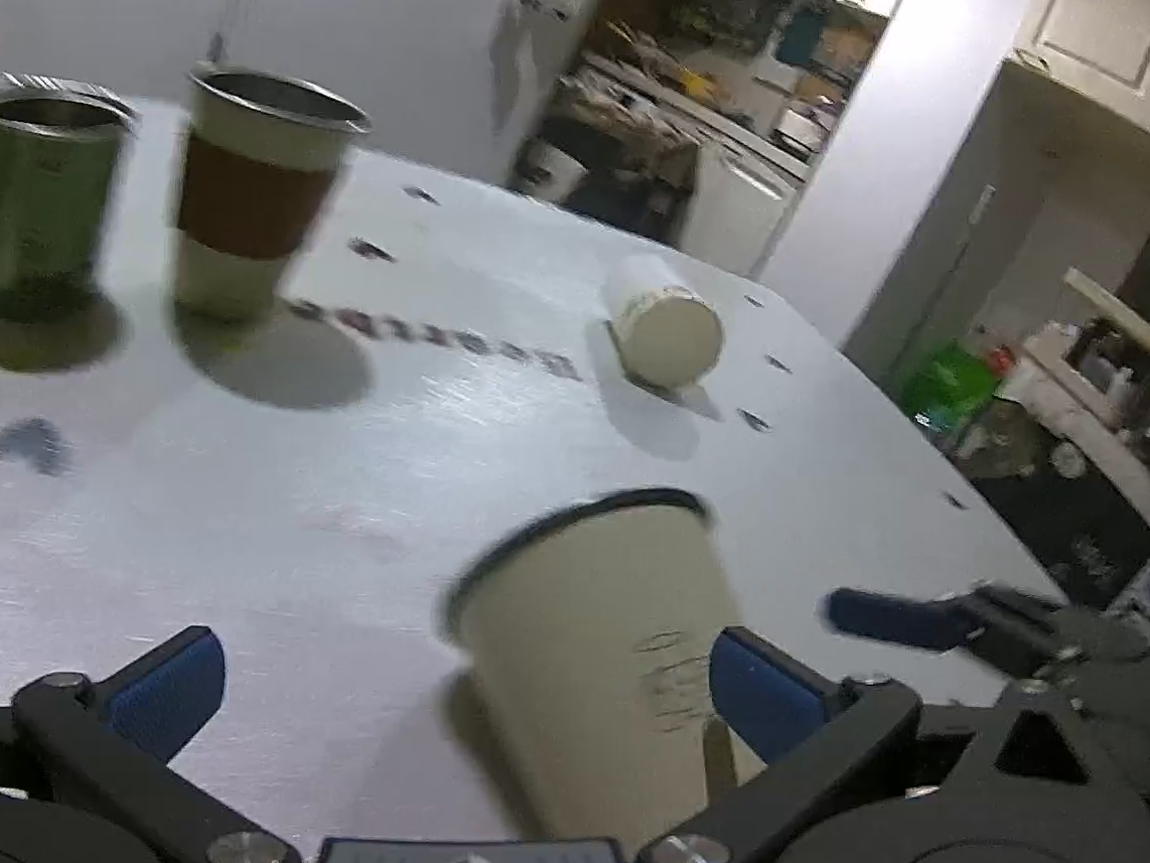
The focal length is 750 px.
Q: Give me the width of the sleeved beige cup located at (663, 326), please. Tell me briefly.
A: The real width of the sleeved beige cup located at (663, 326) is roughly 6.2 centimetres.
